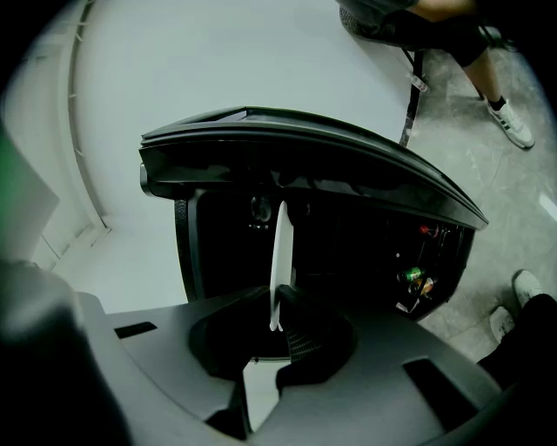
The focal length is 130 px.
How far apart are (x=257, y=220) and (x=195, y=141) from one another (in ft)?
0.444

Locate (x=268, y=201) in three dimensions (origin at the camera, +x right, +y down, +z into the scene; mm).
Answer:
(-16, -29, 184)

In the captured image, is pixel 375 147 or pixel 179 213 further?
pixel 179 213

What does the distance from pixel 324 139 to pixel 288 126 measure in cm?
2.7

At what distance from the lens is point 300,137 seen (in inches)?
3.23

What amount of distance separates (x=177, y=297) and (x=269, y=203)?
839 millimetres

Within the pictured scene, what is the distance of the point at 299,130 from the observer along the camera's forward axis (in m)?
0.081

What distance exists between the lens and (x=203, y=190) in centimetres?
13.9

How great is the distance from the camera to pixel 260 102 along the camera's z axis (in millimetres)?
447

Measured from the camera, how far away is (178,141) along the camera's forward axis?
73 mm

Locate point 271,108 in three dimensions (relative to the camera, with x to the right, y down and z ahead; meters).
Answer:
(-0.023, -0.337, 0.320)

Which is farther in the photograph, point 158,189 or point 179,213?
point 179,213

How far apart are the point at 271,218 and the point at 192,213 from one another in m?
0.107

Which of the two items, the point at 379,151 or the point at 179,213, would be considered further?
the point at 179,213

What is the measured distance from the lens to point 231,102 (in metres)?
0.460

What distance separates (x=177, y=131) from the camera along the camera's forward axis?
0.231 feet

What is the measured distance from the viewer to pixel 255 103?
452 millimetres

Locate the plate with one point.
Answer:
(279, 260)
